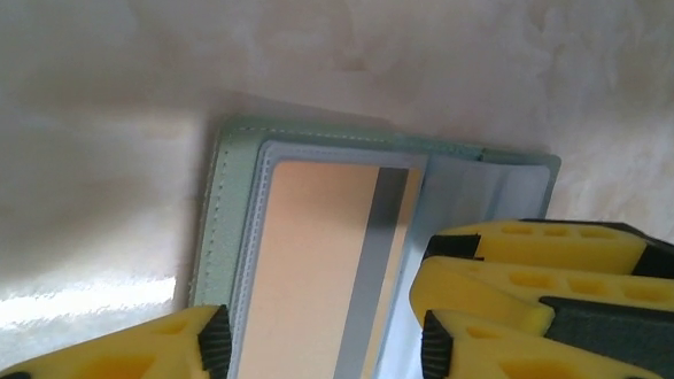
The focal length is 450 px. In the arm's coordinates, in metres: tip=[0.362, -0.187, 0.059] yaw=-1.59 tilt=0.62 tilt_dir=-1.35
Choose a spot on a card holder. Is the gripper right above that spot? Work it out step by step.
Card holder: pixel (230, 196)
Where the gripper would land: (246, 252)
Error right in the image ≈ -0.003 m
Error up in the image ≈ 0.017 m
Image right, in the arm's axes = (cos(yaw), sin(yaw)) = (cos(-1.59), sin(-1.59)) = (-0.019, -1.000)
Image up, in the arm's axes = (-sin(yaw), cos(yaw)) = (1.000, -0.019)
Move = error right · image right + error up · image up = -0.003 · (-0.019, -1.000) + 0.017 · (1.000, -0.019) = (0.017, 0.003) m
Goal = tip + move = (0.362, -0.187) + (0.017, 0.003) = (0.379, -0.184) m
Distance to move = √(0.017² + 0.003²) = 0.017 m
Lined up (within 0.02 m)? 0.017 < 0.02, so yes
